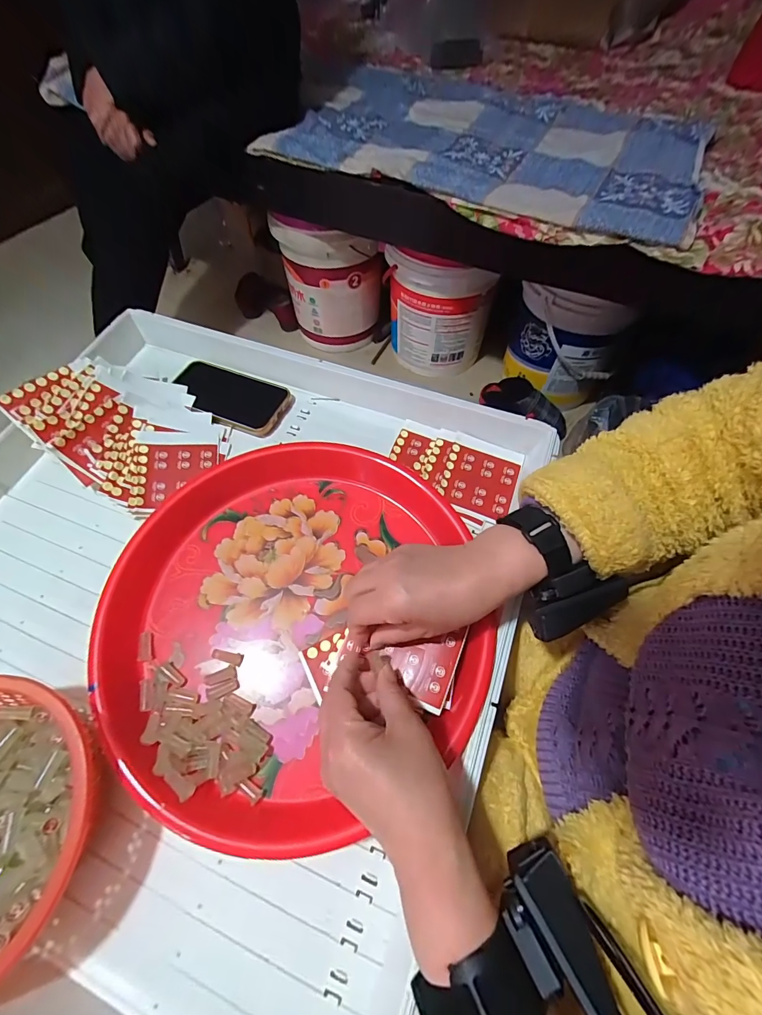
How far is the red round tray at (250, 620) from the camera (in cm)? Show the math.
Edge pixels: (296, 441), (296, 858)
True size: about 37.5 cm
Apparent size = 858 - 441 = 417 px
Focal length: about 390 px
Depth = focal length * true size / apparent size = 390 * 37.5 / 417 = 35.1 cm
